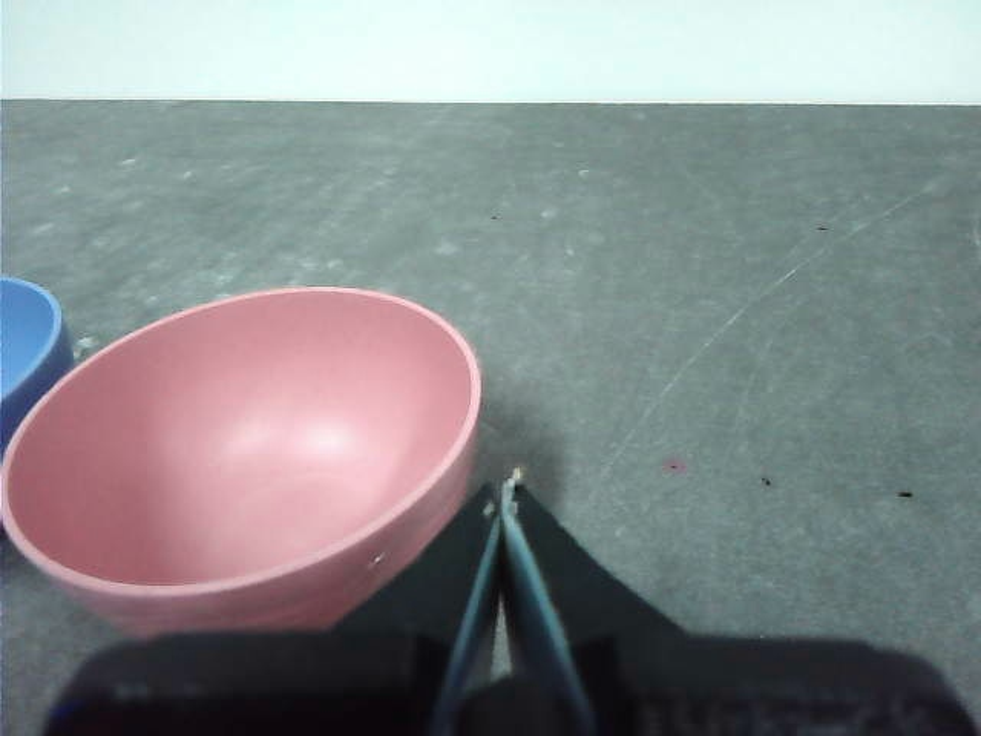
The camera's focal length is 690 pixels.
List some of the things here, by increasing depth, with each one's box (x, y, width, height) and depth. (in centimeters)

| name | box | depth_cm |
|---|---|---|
| pink plastic bowl | [3, 288, 478, 347] | 27.6 |
| blue plastic bowl | [0, 276, 74, 178] | 31.2 |

